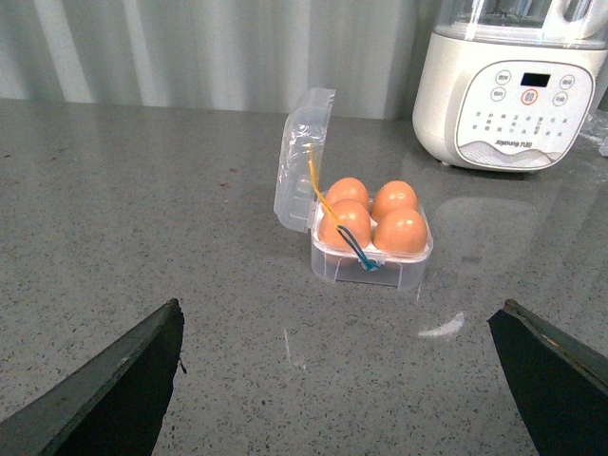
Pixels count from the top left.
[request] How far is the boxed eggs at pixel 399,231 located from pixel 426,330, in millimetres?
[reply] 76 mm
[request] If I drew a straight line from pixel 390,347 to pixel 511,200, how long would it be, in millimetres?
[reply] 309 mm
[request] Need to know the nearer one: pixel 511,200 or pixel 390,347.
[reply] pixel 390,347
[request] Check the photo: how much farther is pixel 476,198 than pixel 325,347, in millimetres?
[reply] 210 mm
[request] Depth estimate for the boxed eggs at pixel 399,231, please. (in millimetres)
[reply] 293 mm
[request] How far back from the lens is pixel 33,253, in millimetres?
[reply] 332 mm
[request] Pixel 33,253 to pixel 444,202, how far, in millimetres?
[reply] 428 mm
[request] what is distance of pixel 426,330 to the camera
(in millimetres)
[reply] 274 mm
